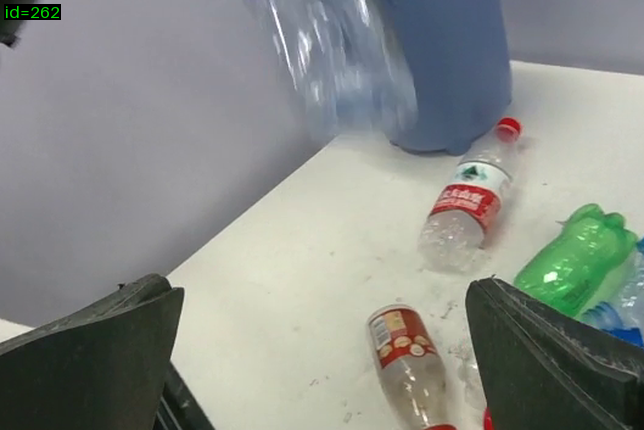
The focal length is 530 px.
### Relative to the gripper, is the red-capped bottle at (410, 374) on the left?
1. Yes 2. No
2

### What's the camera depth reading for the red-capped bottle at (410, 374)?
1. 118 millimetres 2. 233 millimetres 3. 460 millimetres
3

